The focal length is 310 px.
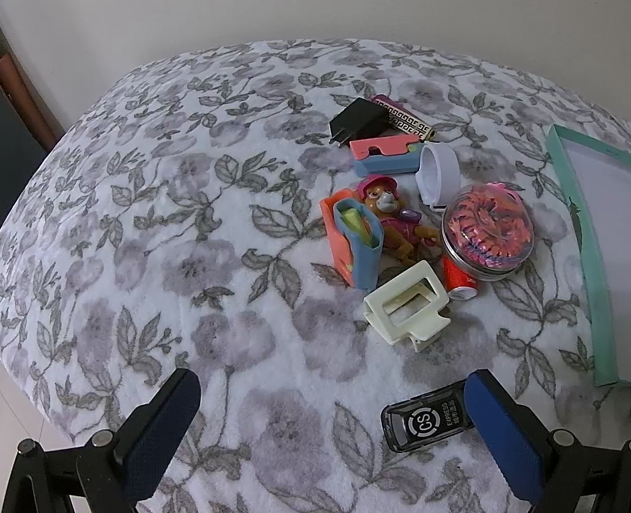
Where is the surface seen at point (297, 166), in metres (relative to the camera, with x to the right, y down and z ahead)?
(-0.019, -0.091, 0.306)

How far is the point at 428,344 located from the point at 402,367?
0.083 ft

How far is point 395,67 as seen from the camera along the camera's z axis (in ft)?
1.302

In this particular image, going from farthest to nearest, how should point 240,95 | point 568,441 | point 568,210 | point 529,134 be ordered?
point 240,95, point 529,134, point 568,210, point 568,441

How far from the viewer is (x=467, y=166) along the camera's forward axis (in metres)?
0.281

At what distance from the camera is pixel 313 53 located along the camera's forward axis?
44.4 centimetres

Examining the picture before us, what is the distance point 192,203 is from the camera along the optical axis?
0.301m

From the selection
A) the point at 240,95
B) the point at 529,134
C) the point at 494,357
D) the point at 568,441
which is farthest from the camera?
the point at 240,95

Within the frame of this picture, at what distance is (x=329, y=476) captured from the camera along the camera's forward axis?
167 mm

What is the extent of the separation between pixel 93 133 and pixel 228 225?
0.448 m

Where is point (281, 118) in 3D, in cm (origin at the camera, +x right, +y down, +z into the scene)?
(-4.3, -16.9, 35.4)

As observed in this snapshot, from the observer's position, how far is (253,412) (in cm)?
19.5

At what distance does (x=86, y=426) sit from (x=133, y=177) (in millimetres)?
293

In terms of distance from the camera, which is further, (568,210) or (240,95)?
(240,95)

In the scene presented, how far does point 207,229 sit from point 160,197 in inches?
3.58

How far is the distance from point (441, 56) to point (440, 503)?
22.72 inches

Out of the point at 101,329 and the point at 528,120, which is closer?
the point at 101,329

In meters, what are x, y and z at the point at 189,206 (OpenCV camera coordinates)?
(-0.129, -0.052, 0.299)

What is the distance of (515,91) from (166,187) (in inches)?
19.51

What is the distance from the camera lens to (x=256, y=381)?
0.206 m

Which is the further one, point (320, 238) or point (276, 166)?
point (276, 166)

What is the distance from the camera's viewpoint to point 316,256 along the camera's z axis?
250 millimetres

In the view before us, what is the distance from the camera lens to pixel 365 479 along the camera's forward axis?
16.3cm
